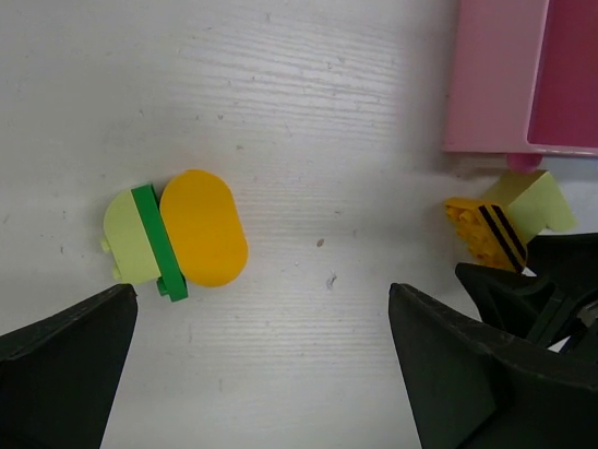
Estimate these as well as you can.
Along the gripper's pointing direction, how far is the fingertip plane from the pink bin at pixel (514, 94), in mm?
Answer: 120 millimetres
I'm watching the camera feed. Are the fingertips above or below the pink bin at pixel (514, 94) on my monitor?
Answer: below
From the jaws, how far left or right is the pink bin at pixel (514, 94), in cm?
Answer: right 13.1 centimetres
